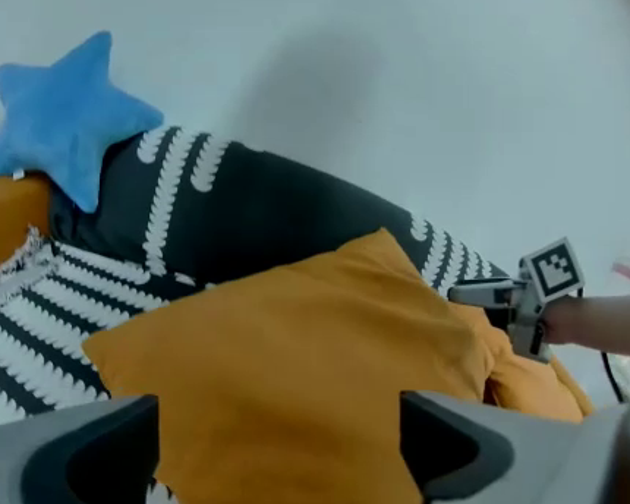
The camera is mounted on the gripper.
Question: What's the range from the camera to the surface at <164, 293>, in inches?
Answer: 13.3

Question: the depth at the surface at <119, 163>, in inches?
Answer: 13.3

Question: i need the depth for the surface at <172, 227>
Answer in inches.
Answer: 15.1

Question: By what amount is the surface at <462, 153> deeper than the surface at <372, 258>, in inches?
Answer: 5.8

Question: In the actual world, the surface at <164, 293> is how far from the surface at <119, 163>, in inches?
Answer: 11.1

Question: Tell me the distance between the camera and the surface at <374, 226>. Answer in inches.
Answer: 18.0

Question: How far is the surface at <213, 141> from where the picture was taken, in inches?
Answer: 15.5

